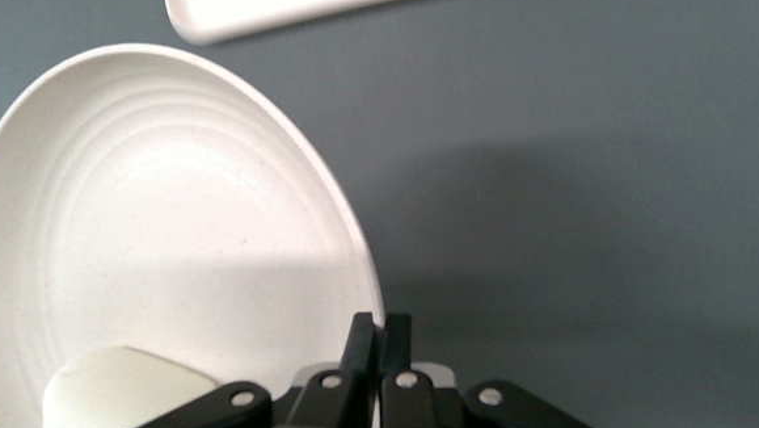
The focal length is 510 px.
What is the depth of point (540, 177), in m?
0.31
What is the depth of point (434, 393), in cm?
11.7
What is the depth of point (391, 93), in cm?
33.5
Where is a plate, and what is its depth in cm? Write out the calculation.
Position in the image: (167, 221)
Opposite edges: (84, 53), (188, 365)
Apparent span = √((188 - 84)² + (365 - 53)²) = 329 px
Physical span ≈ 11.4 cm
Distance from the camera = focal length × physical span / apparent span = 510 × 11.4 / 329 = 17.7 cm
